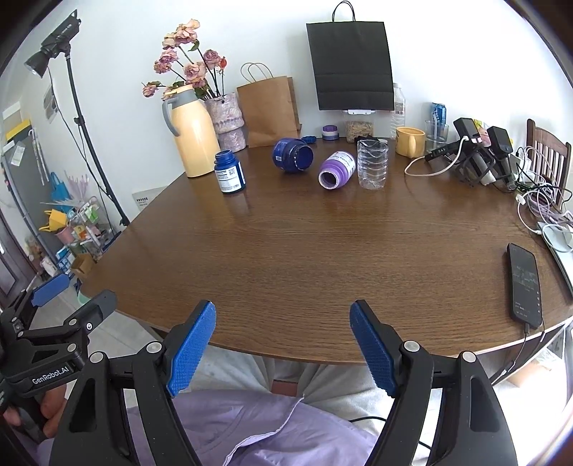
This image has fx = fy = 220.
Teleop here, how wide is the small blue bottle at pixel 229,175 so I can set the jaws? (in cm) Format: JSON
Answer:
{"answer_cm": 6.2}
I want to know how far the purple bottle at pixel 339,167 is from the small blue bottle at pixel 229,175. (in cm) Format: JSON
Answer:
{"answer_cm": 24.5}
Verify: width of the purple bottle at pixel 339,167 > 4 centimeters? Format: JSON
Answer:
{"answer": true}
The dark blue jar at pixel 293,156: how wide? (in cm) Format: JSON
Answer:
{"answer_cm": 10.0}
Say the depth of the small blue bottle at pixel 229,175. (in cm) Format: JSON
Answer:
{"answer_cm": 48.0}
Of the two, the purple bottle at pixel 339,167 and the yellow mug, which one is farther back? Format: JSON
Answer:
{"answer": "yellow mug"}
